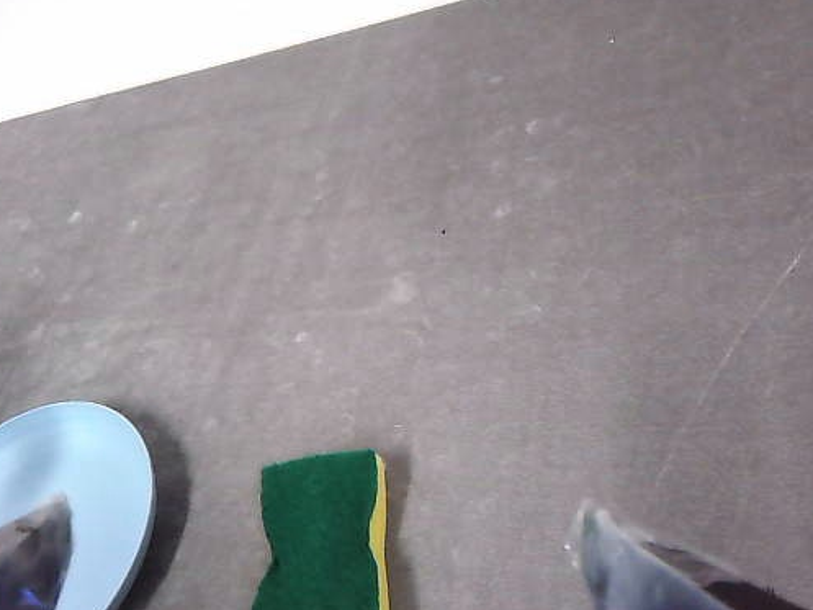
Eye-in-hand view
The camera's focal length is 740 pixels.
With x growing to the right, is centre_x minus the plate at column 95, row 457's x less than zero? Answer: no
To keep a napkin apart from the plate at column 95, row 457, which side of the photo, right or left, should it be placed on? Answer: right
